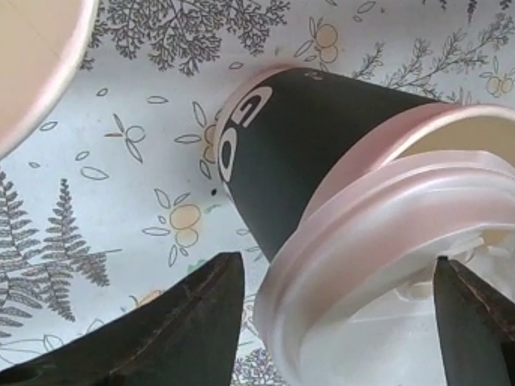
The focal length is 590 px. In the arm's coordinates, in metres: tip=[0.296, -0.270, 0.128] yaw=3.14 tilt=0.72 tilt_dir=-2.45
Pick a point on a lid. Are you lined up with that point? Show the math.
Lid: at (344, 299)
Spot straight below the gripper: (298, 238)
Offset right in the image: about -0.006 m (measured in the arm's xy plane; from this camera angle, the point appears right of the landing spot)
Offset up in the image: about 0.001 m
Image right, in the arm's axes = (cos(yaw), sin(yaw)) = (cos(3.14), sin(3.14)) = (-1.000, 0.002)
Image up, in the arm's axes = (-sin(yaw), cos(yaw)) = (-0.002, -1.000)
Move = offset right * image right + offset up * image up = -0.006 * (-1.000, 0.002) + 0.001 * (-0.002, -1.000) = (0.006, -0.001) m
New position = tip + move = (0.296, -0.270) + (0.006, -0.001) = (0.302, -0.271) m
Distance to move = sqrt(0.006^2 + (-0.001)^2) = 0.006 m
Lined up (within 0.02 m)? 0.006 < 0.02, so yes
